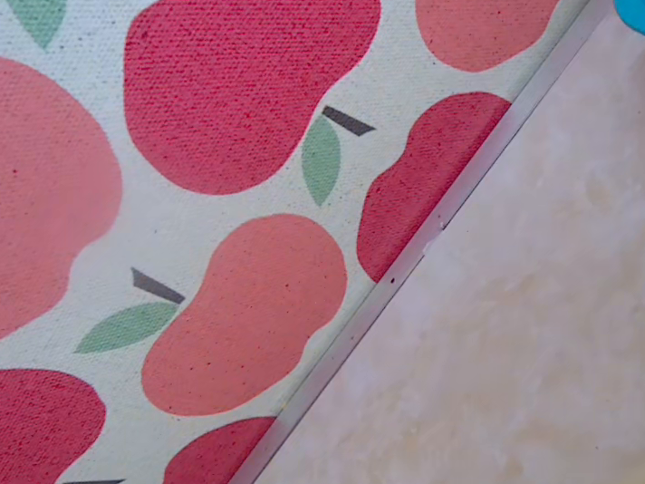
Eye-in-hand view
Between the surface at column 507, row 58 and the surface at column 557, row 413, the one that lies farther from the camera is the surface at column 507, row 58.
The depth of the surface at column 79, row 288 is 434 millimetres.
Along the optical axis, the surface at column 468, row 150 is offset behind the surface at column 551, row 334 by 118 millimetres.
The actual distance between the surface at column 551, row 334 and the surface at column 79, row 288 is close to 309 millimetres.
The vector from the surface at column 237, row 264 to the surface at column 468, row 150 has a length of 205 millimetres.
Looking through the camera, the surface at column 237, row 264 is about 472 millimetres away.
The distance from the camera to the surface at column 11, row 480 is 492 millimetres.
Measured in 3D, the distance from the surface at column 507, row 58 to the surface at column 557, row 413 is 260 millimetres.
